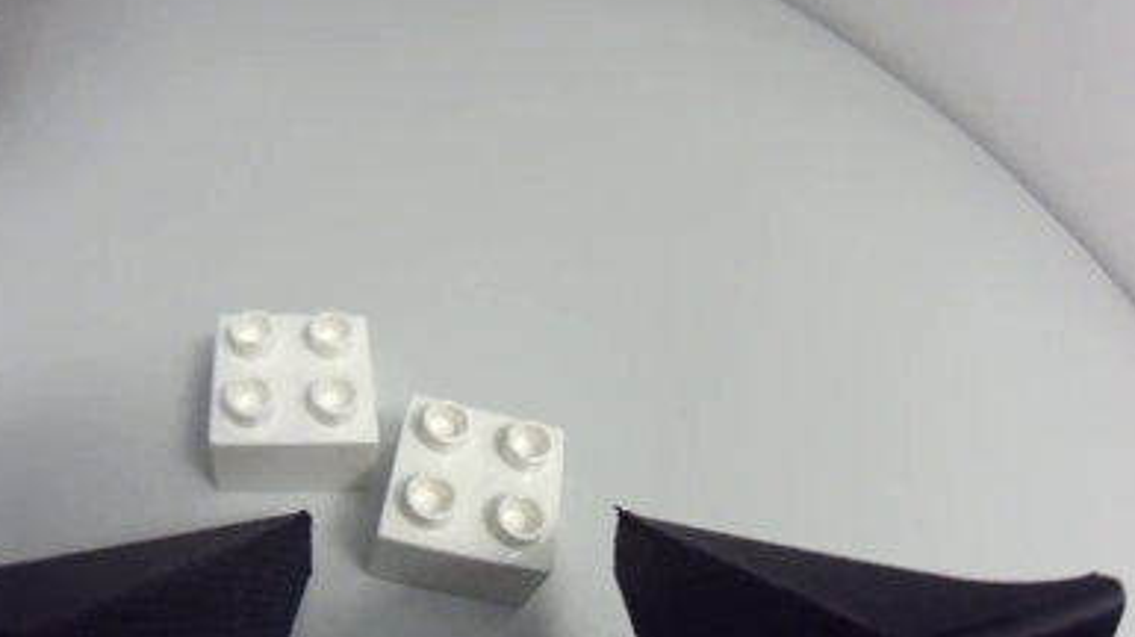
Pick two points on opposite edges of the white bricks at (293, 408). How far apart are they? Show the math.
True size ≈ 3.6 cm
Opposite edges: (293, 314), (293, 488)
Size in pixels = 488 - 314 = 174 px
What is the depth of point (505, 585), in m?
0.119
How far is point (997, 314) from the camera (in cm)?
25.9
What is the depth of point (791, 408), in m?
0.180
